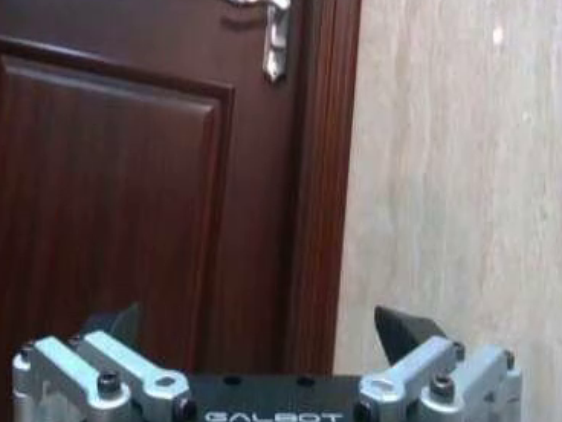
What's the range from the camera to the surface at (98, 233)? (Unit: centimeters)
Estimated at 81.3cm.
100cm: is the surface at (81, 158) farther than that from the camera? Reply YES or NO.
NO
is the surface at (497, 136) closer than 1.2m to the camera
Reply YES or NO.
YES
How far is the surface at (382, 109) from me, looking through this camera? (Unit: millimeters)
Approximately 821mm.
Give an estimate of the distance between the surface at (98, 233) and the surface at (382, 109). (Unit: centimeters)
About 49.6cm apart.
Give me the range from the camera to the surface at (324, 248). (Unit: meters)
The camera is 0.774m from the surface at (324, 248).
